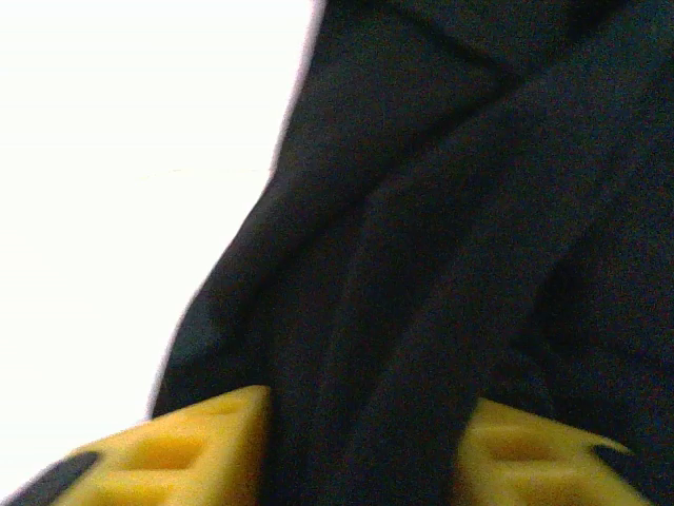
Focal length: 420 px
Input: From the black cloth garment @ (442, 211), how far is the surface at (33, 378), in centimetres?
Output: 19.5
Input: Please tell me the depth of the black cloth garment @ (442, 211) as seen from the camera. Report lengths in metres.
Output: 0.078
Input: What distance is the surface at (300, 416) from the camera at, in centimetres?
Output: 7.9
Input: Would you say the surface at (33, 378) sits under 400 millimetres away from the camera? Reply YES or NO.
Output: YES
